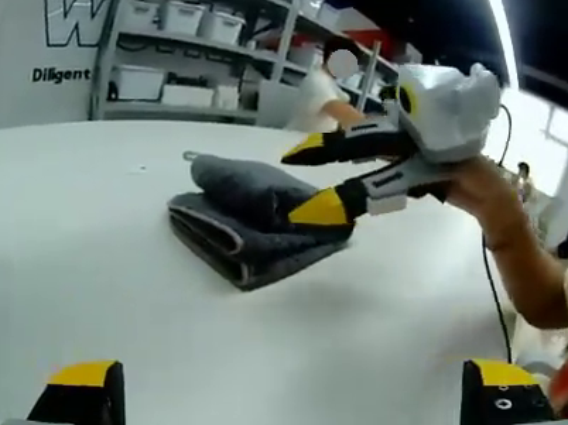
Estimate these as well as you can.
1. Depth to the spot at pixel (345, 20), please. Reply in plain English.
About 3.94 m.
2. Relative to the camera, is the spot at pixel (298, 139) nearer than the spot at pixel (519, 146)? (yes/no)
Yes.
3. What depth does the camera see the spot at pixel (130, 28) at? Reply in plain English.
Maybe 1.59 m.
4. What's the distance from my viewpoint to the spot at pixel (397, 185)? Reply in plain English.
Close to 0.23 m.
